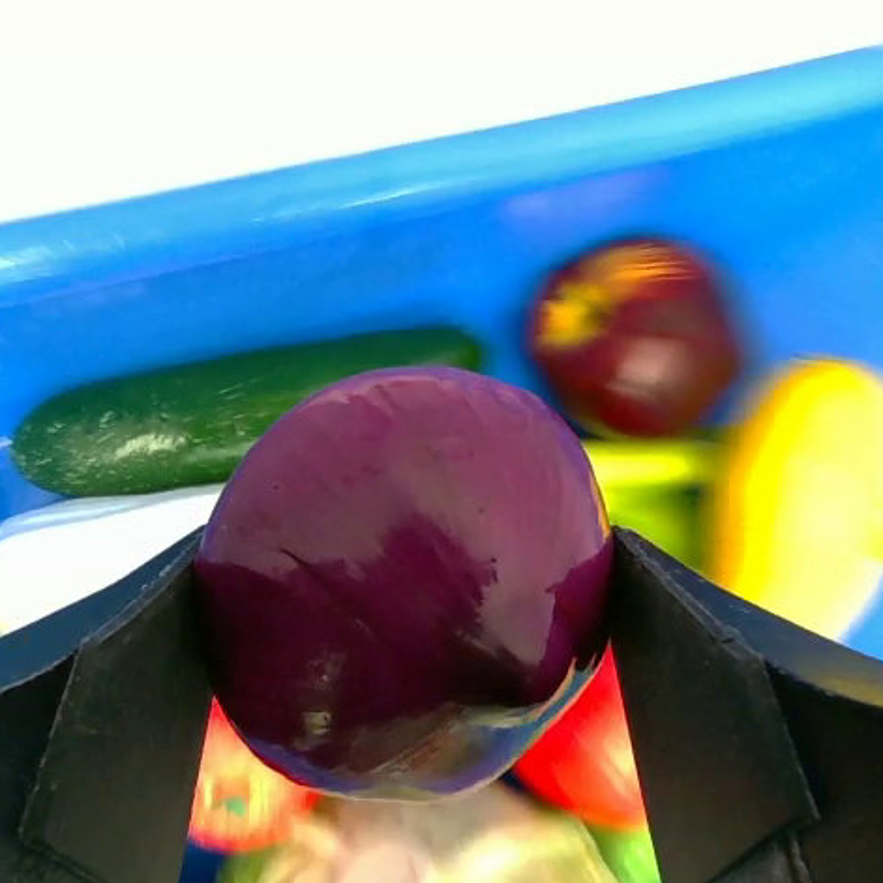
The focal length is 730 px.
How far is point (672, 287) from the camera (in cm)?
25.4
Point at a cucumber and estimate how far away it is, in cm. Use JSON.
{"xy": [177, 426], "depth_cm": 24.7}
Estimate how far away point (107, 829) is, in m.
0.088
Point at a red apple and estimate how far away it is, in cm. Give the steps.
Position in the image: (636, 347)
Opposite edges: (585, 253), (689, 426)
Span in pixels = √((689 - 585)² + (426 - 253)²) = 202 px
Real span ≈ 7.5 cm
Depth = focal length · real span / span in pixels = 730 · 7.5 / 202 = 27.1 cm
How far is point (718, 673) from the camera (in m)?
0.091
